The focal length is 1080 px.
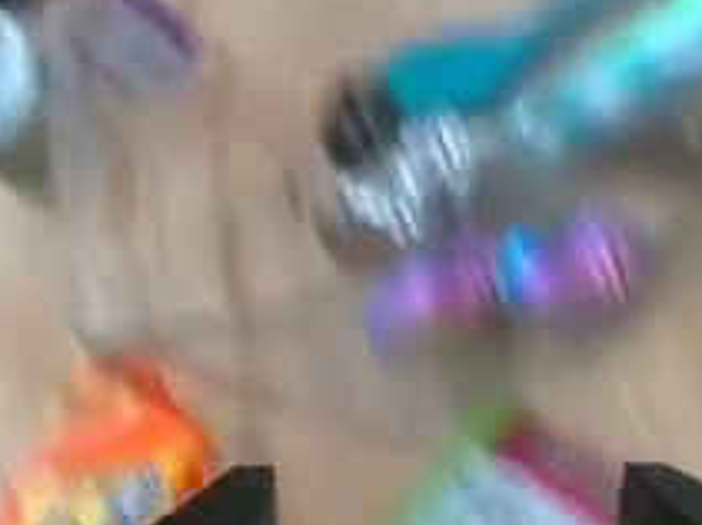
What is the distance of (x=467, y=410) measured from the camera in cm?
32.2

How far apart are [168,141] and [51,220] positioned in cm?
7.8

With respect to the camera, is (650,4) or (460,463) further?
(650,4)

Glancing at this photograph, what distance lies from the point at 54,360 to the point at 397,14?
207 millimetres

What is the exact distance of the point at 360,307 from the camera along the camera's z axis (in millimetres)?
368

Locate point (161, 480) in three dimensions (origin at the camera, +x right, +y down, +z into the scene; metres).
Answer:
(-0.056, 0.064, 0.314)

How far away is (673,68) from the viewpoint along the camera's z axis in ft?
1.02

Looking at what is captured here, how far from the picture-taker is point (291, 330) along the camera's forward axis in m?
0.38

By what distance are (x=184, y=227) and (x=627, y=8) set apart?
7.86 inches

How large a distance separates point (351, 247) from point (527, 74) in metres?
0.08

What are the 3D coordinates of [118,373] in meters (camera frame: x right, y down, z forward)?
(-0.082, 0.040, 0.377)

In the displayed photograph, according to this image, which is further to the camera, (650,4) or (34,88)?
(34,88)

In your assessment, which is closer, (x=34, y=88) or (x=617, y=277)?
(x=617, y=277)

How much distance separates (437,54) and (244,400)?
0.14m

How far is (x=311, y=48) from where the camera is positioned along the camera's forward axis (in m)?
0.45

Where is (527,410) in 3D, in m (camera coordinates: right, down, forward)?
(0.051, 0.043, 0.310)

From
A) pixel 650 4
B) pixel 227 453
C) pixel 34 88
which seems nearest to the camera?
pixel 650 4

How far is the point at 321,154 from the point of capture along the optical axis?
41.9cm

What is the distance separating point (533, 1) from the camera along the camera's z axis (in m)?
0.38

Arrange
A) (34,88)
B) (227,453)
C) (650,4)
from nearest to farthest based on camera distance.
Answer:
(650,4)
(227,453)
(34,88)

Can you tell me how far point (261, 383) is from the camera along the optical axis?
38.2cm

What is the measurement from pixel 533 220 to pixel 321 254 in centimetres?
9.7

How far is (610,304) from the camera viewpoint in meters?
0.31
